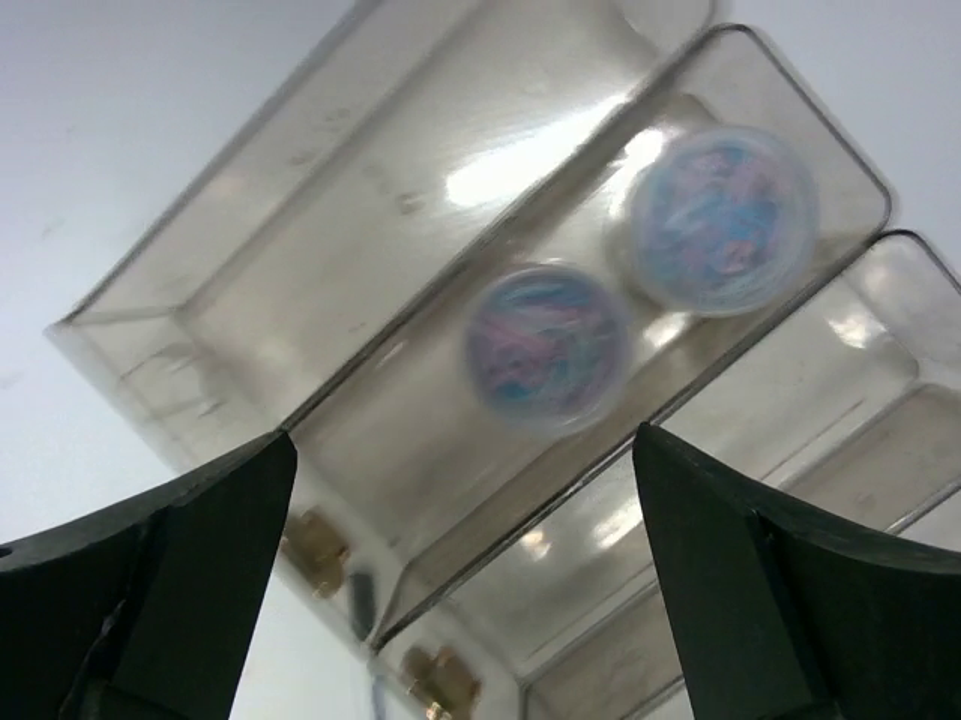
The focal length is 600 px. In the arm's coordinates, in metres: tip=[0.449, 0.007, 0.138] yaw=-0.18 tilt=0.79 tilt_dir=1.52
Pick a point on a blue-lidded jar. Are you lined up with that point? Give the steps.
Blue-lidded jar: pixel (726, 206)
Spot straight below the gripper: (485, 409)
Error right in the picture ~ 0.074 m
Error up in the picture ~ 0.063 m
Picture right, in the arm's axes = (cos(yaw), sin(yaw)) = (cos(-0.18), sin(-0.18)) = (0.984, -0.179)
Picture up, in the arm's axes = (-sin(yaw), cos(yaw)) = (0.179, 0.984)
Move = error right * picture right + error up * picture up = 0.074 * (0.984, -0.179) + 0.063 * (0.179, 0.984) = (0.084, 0.049) m
New position = tip + move = (0.449, 0.007) + (0.084, 0.049) = (0.533, 0.056) m
Length of the move = sqrt(0.084**2 + 0.049**2) = 0.097 m
Lined up (within 0.02 m)? 0.097 >= 0.02, so no
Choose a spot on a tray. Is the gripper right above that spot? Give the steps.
Tray: pixel (838, 411)
Spot straight below the gripper: (485, 409)
Error right in the picture ~ 0.134 m
Error up in the picture ~ -0.009 m
Picture right, in the arm's axes = (cos(yaw), sin(yaw)) = (cos(-0.18), sin(-0.18)) = (0.984, -0.179)
Picture up, in the arm's axes = (-sin(yaw), cos(yaw)) = (0.179, 0.984)
Move = error right * picture right + error up * picture up = 0.134 * (0.984, -0.179) + (-0.009) * (0.179, 0.984) = (0.130, -0.033) m
New position = tip + move = (0.449, 0.007) + (0.130, -0.033) = (0.579, -0.026) m
Length of the move = sqrt(0.130**2 + (-0.033)**2) = 0.134 m
Lined up (within 0.02 m)? 0.134 >= 0.02, so no
